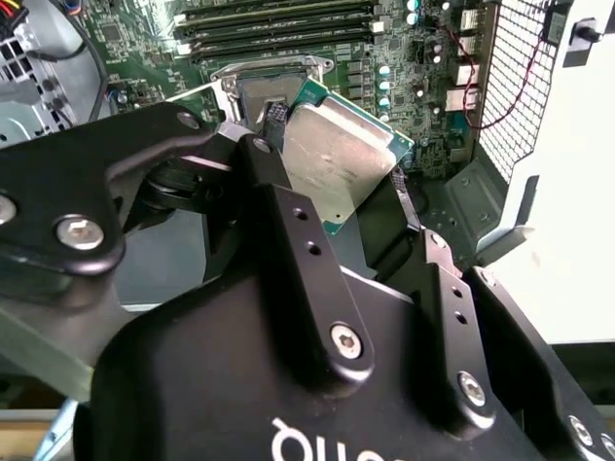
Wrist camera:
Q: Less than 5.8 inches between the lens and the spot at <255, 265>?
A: Yes.
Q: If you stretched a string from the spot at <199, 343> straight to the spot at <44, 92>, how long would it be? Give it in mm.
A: 380 millimeters.
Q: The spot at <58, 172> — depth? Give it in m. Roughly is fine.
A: 0.07 meters.
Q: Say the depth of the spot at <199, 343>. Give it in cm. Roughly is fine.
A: 6 centimeters.
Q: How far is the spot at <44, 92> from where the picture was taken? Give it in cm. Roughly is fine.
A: 34 centimeters.
